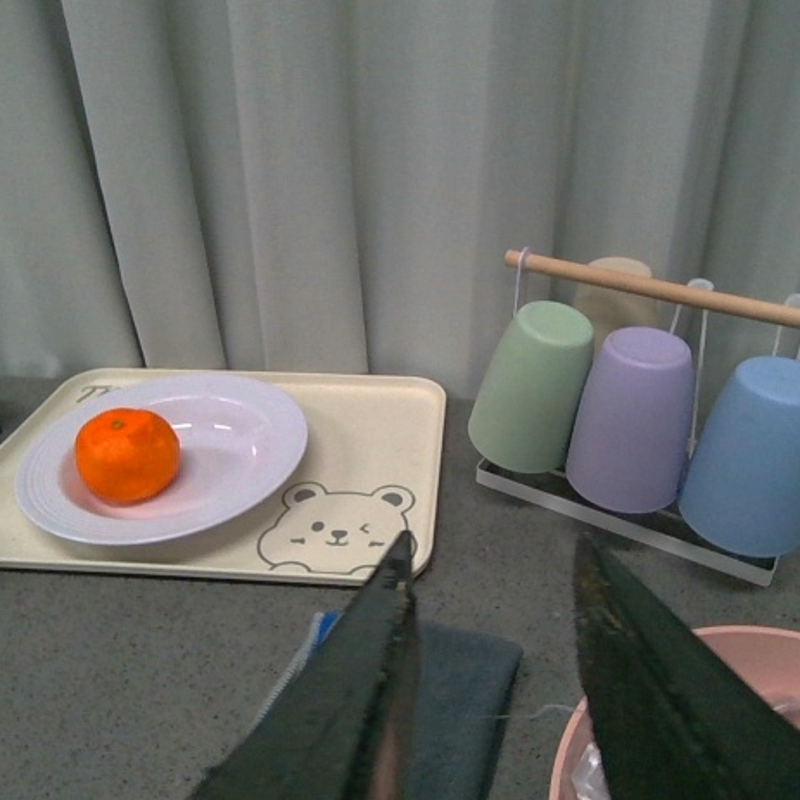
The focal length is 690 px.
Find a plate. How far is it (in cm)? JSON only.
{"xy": [239, 427], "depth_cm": 62.2}
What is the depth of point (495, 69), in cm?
51.9
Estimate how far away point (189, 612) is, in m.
0.453
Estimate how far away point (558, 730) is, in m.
0.378
